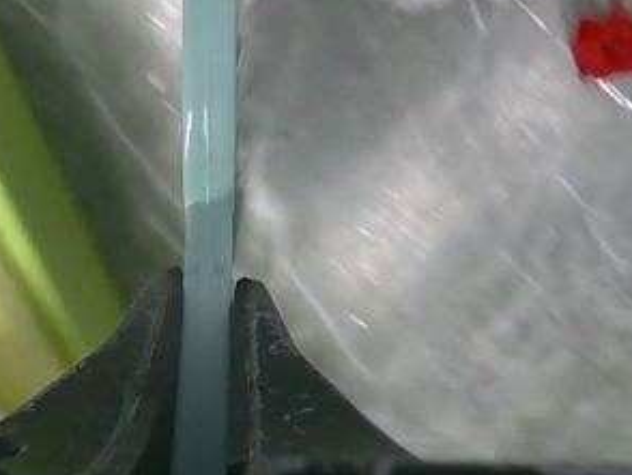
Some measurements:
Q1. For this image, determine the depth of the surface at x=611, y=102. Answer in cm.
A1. 28.1 centimeters or so.

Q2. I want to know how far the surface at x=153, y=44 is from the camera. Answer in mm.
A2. Depth: 289 millimeters.

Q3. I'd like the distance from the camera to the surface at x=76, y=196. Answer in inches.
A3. It's 12.6 inches away.

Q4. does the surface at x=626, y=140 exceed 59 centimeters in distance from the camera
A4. no

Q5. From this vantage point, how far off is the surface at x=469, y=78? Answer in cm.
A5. I'd estimate 28.2 centimeters.

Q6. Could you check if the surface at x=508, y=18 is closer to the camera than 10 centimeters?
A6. no

